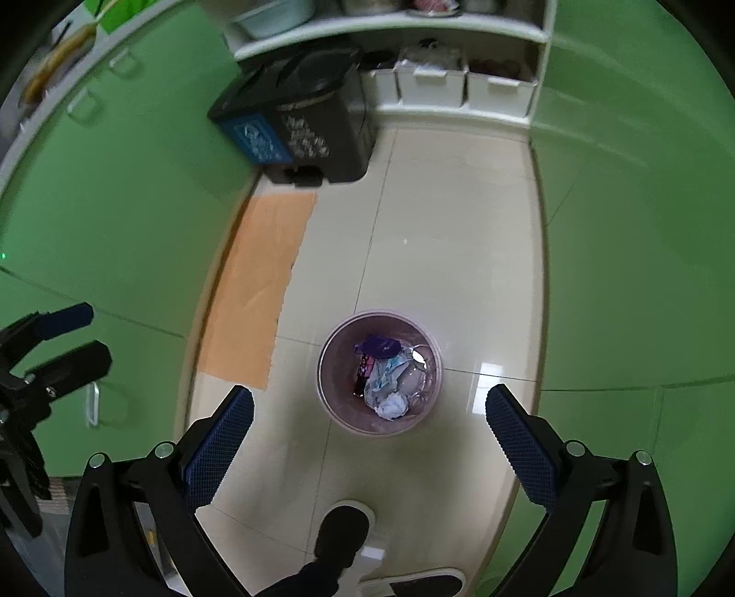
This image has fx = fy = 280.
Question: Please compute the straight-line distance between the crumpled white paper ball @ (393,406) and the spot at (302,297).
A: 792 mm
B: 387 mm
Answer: B

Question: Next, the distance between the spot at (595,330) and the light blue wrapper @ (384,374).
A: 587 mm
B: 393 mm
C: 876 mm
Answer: B

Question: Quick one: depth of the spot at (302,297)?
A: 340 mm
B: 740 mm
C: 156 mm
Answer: B

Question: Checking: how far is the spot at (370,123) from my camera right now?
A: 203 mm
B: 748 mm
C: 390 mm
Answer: B

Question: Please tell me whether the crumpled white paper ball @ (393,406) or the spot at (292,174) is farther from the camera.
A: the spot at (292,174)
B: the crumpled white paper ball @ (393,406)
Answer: A

